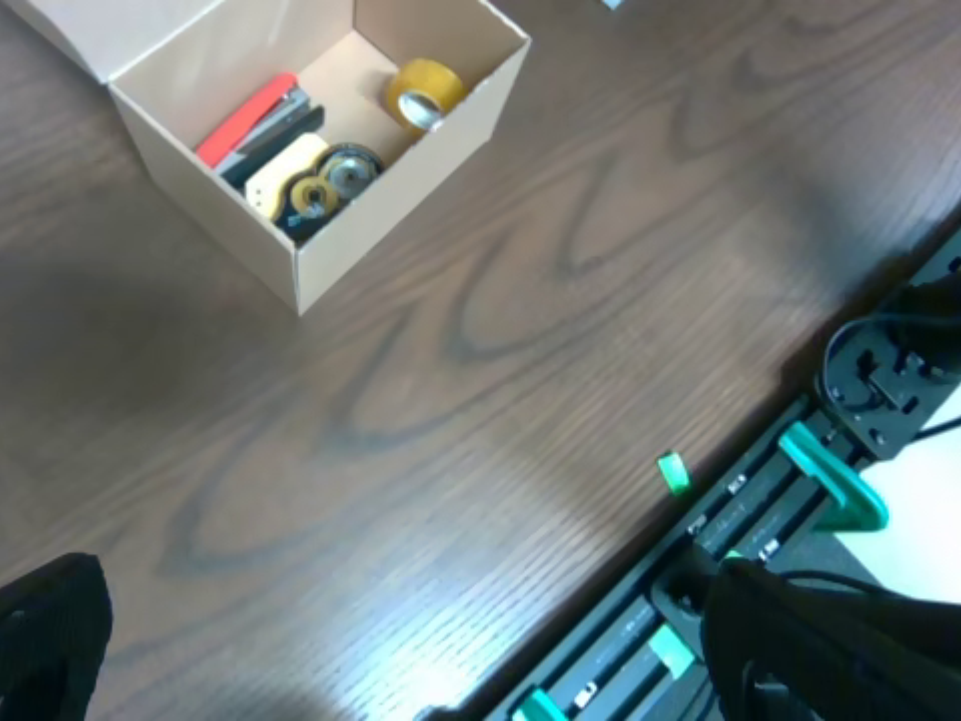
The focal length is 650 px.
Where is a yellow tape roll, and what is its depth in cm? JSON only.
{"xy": [425, 89], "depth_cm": 41.1}
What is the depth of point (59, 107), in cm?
43.2
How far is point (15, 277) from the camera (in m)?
0.399
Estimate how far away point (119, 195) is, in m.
0.421
